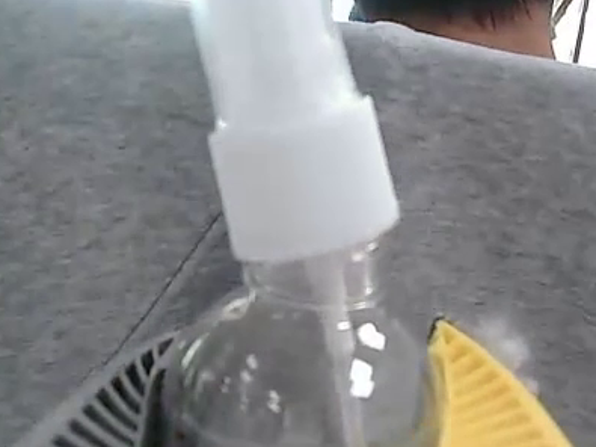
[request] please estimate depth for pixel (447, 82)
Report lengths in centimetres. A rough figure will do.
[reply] 26 cm
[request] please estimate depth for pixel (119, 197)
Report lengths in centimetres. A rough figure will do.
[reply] 26 cm
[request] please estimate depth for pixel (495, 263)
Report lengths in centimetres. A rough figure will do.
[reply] 28 cm
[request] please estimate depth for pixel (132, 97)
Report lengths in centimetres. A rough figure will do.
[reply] 25 cm
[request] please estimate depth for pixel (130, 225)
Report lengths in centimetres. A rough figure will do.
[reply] 26 cm
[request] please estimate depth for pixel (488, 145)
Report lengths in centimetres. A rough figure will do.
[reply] 26 cm
